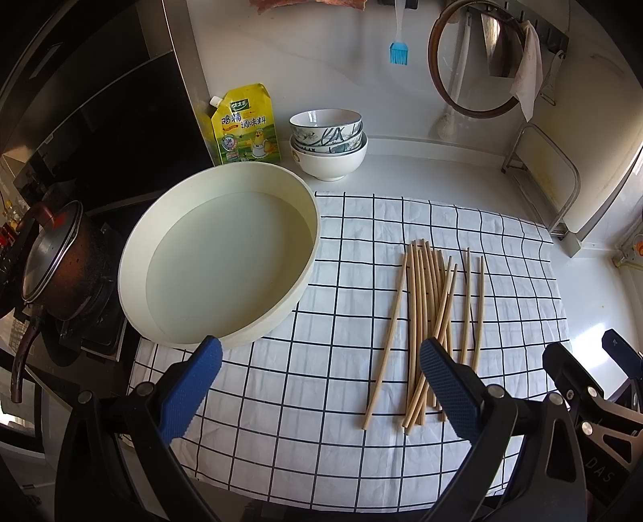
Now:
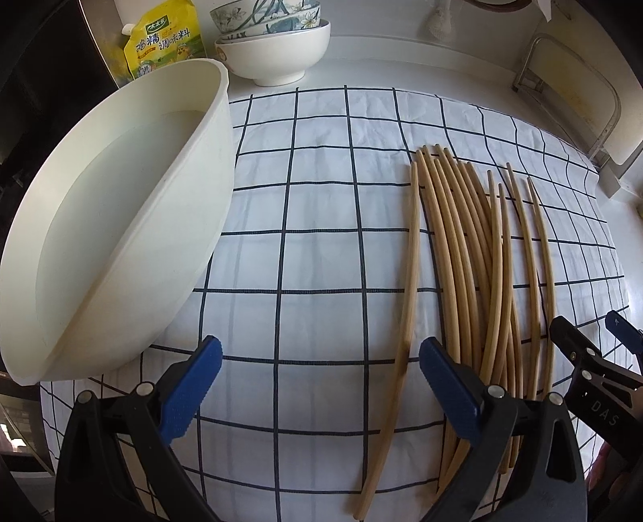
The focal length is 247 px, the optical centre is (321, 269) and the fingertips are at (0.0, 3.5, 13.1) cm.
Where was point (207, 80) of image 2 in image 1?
[294, 186]
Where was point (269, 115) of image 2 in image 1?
[326, 211]
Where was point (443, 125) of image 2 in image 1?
[429, 224]
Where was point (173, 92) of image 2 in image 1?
[265, 180]
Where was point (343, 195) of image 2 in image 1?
[366, 271]
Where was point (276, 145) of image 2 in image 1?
[331, 235]
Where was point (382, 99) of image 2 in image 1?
[394, 206]
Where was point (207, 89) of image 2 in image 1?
[294, 191]
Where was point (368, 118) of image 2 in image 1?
[384, 220]
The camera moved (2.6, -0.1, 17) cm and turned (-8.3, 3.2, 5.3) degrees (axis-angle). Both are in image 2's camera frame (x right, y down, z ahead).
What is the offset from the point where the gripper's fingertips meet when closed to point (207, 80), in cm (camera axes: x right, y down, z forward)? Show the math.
In image 1: (294, 186)
Lens distortion: too large to triangulate
Estimated depth: about 13.7 cm
Right of the camera: about -9.0 cm
Down from the camera: about -15.0 cm
From the fingertips = (right, down, depth) - fingertips = (-9.0, -15.0, 13.7) - (0.0, 3.5, 13.1) = (-9.0, -18.5, 0.6) cm
Between the fingers? no
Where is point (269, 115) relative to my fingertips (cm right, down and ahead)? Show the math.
In image 1: (326, 211)
Lens distortion: too large to triangulate
Estimated depth: about 19.5 cm
Right of the camera: about -4.9 cm
Down from the camera: about -14.5 cm
From the fingertips = (right, down, depth) - fingertips = (-4.9, -14.5, 19.5) - (0.0, 3.5, 13.1) = (-4.9, -18.0, 6.4) cm
Between the fingers? no
